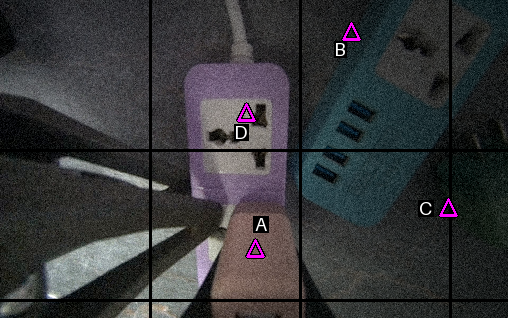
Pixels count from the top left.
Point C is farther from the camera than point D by 0.036m.
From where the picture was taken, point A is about 0.061m away.
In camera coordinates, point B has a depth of 0.101m.
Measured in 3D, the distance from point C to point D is 0.146m.
